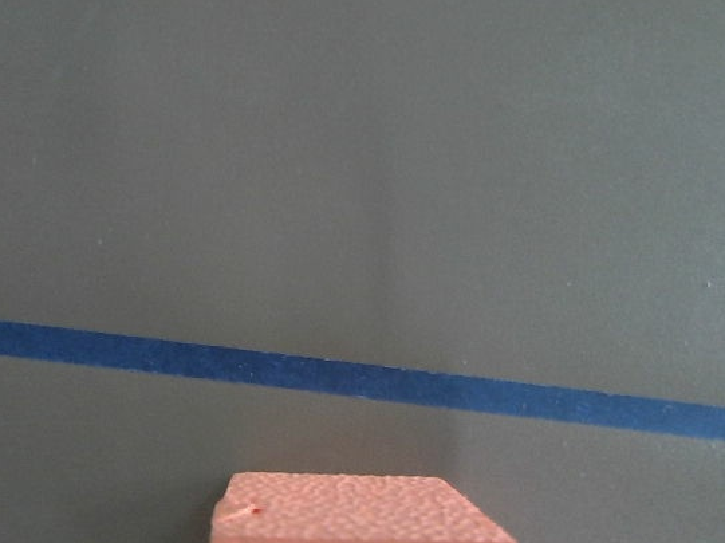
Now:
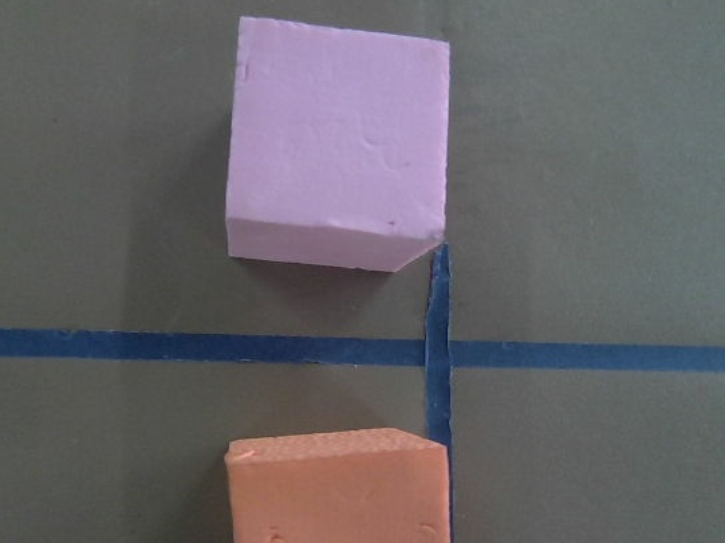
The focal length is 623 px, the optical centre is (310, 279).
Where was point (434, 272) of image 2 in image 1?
out of view
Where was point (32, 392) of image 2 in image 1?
out of view
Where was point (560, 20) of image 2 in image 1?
out of view
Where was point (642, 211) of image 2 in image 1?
[109, 151]
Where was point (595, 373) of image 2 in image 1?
out of view
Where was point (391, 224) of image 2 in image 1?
out of view
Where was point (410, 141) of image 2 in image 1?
out of view
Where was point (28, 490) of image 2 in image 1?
out of view
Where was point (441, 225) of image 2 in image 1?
out of view
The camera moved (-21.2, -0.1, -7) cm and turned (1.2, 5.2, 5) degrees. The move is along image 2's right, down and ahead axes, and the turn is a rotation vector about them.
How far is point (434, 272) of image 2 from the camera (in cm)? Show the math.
In image 1: out of view, so can't triangulate
Estimated depth: about 23.5 cm
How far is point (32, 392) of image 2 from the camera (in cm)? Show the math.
In image 1: out of view, so can't triangulate
Estimated depth: about 21.1 cm
